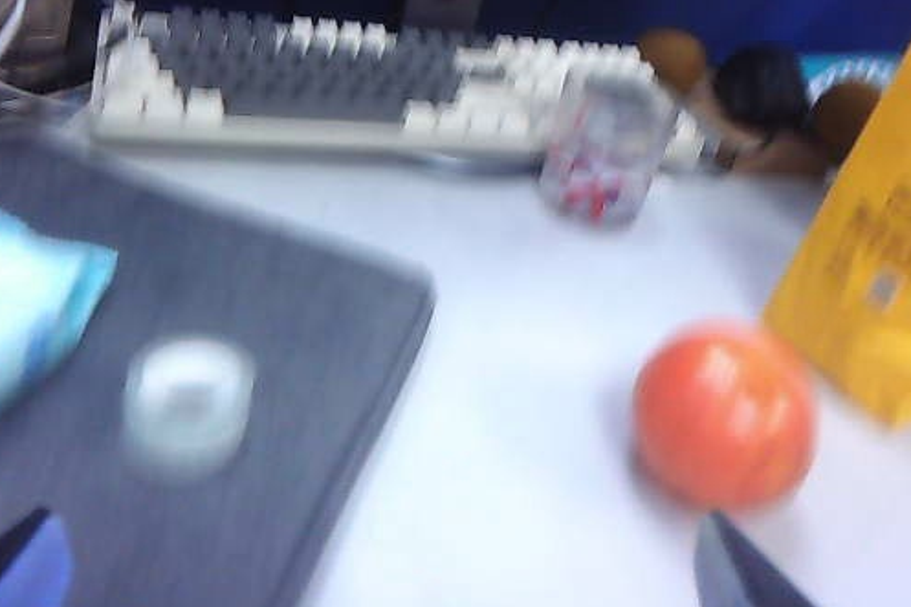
Along the gripper's axis, how far is the bag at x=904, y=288 ahead of the jaws, in cm?
27.9cm
gripper to the bag: go left or go right?
Right
